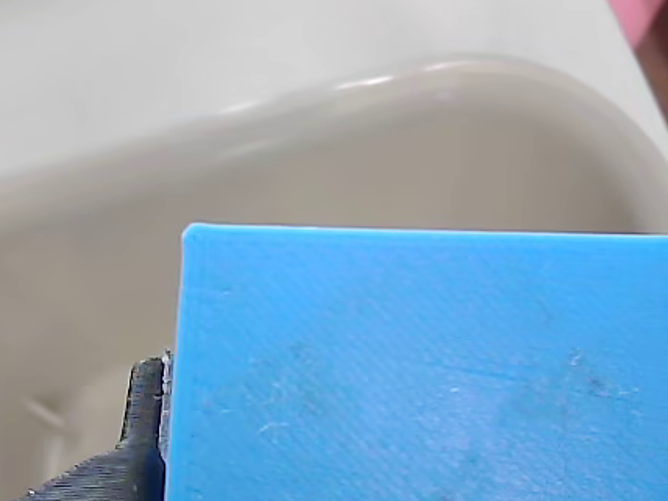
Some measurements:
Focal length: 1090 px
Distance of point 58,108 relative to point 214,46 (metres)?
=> 0.055 metres.
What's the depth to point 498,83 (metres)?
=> 0.279 metres.
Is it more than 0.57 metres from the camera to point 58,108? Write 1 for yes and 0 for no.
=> 0
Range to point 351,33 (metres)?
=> 0.347 metres.
